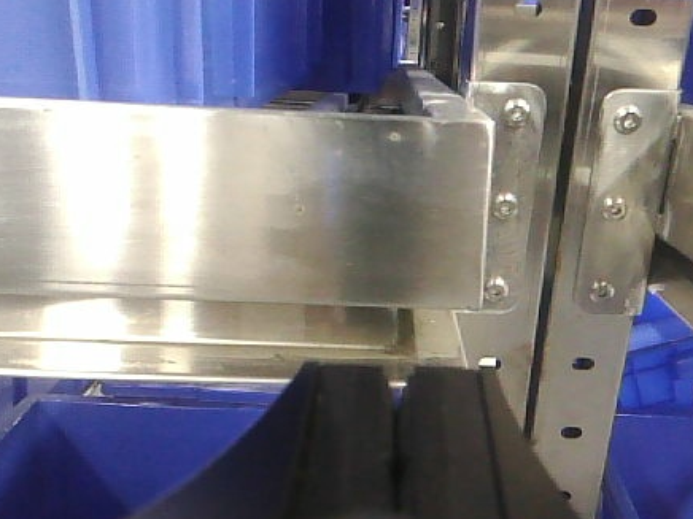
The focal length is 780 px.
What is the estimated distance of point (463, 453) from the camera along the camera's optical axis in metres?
0.09

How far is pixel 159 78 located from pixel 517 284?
22.7cm

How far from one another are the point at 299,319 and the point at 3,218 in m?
0.11

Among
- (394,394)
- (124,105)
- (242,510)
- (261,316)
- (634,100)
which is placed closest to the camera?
(242,510)

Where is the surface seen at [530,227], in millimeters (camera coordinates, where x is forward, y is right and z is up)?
(409, 97, 17)

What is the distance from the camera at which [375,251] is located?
0.901 ft

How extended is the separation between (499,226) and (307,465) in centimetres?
33.0

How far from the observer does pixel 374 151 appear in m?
0.26

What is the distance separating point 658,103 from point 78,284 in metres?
0.28

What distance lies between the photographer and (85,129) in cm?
26.3

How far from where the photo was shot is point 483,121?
0.27m

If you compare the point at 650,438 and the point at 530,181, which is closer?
the point at 530,181

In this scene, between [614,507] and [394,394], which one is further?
[614,507]

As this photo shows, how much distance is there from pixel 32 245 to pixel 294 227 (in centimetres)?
9.0

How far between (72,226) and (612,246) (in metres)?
0.28

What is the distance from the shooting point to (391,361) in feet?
1.02

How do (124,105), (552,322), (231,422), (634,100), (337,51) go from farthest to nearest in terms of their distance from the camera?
(231,422) > (337,51) > (552,322) > (634,100) > (124,105)

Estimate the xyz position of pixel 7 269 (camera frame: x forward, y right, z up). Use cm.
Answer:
(27.8, -11.7, -0.3)

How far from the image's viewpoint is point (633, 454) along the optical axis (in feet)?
2.92

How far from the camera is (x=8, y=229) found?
27.4 cm

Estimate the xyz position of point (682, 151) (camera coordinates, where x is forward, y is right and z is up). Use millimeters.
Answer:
(386, 168, 54)

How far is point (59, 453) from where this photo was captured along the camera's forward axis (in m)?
0.86

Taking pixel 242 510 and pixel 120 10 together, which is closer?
pixel 242 510
